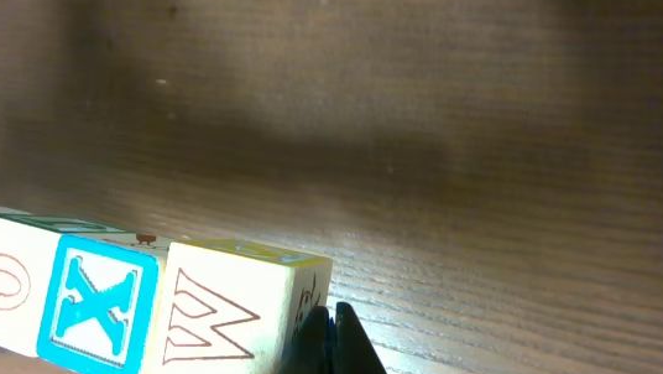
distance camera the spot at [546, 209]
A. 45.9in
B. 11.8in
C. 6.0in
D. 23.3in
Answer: C
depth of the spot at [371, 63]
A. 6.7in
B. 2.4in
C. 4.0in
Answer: A
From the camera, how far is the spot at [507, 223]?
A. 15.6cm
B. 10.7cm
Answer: A
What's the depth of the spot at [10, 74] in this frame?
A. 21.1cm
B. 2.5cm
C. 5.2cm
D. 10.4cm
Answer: A
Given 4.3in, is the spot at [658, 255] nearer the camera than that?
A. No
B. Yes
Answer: A
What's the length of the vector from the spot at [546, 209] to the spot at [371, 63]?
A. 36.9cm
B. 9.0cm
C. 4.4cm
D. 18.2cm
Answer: B
